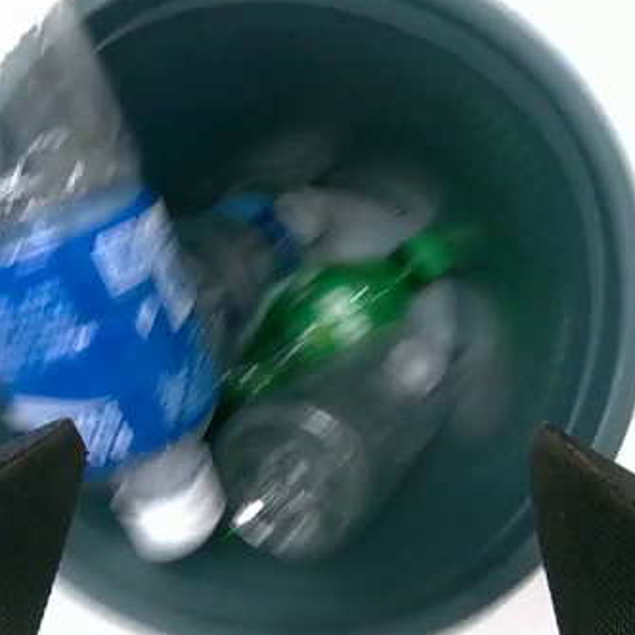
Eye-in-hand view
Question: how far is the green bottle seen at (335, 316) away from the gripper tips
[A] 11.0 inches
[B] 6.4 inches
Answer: A

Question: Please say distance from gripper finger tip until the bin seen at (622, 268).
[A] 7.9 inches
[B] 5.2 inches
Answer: B

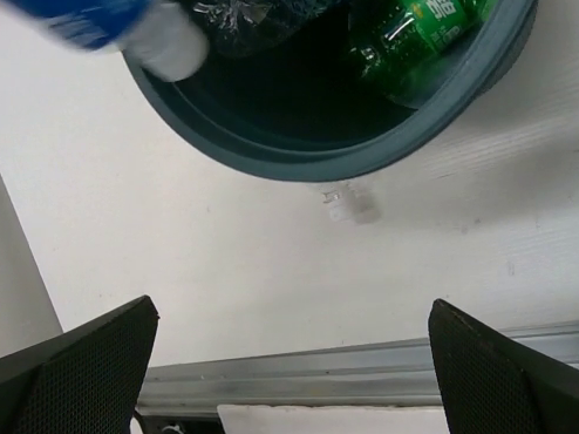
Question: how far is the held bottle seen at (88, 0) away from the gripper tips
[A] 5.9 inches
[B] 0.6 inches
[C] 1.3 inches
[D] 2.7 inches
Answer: A

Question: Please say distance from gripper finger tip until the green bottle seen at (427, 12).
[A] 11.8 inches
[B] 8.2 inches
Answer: A

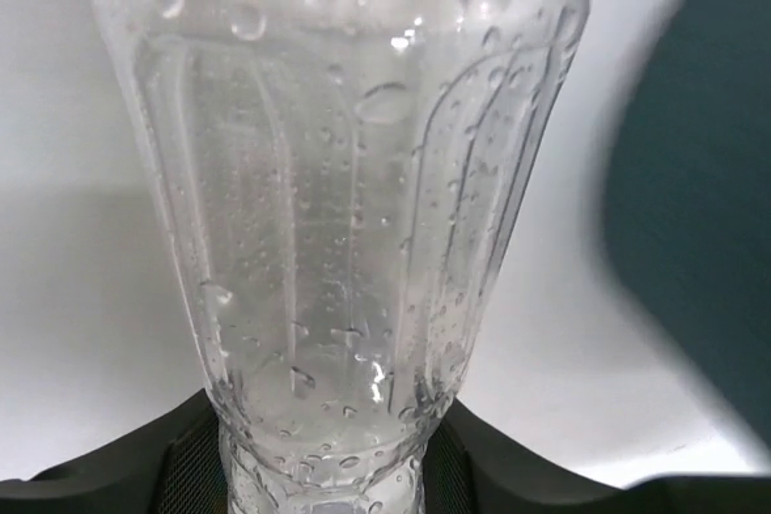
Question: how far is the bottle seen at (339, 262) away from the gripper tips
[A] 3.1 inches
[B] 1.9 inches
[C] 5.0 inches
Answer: A

